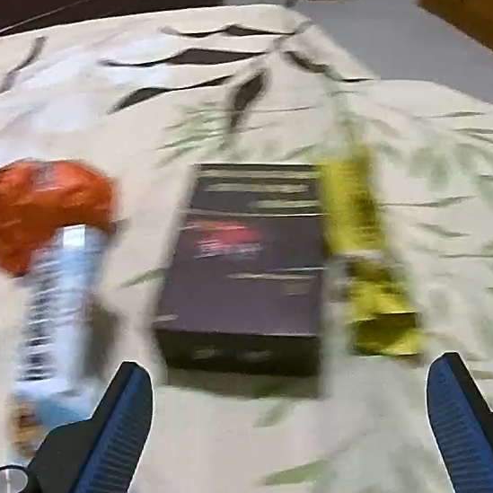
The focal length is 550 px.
(1) Relative to the dark box @ column 250, row 265, is the crumpled orange wrapper @ column 45, row 211 on the left or the right in the image? Answer in JSON.
Solution: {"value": "left"}
(2) To put the blue-and-white tube @ column 57, row 332 at the crumpled orange wrapper @ column 45, row 211, which way in the frame must it move? Answer with up or down. Answer in JSON.
Solution: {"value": "up"}
(3) I need the dark box @ column 250, row 265 at the yellow packet @ column 366, row 260. Do I move it left or right in the picture? Answer in JSON.
Solution: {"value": "right"}
(4) Which way across the photo must the yellow packet @ column 366, row 260 be dragged so that it reaches the blue-and-white tube @ column 57, row 332? Answer right or left. Answer in JSON.
Solution: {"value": "left"}
(5) Is the dark box @ column 250, row 265 broader than 3.9 inches? Answer in JSON.
Solution: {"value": false}
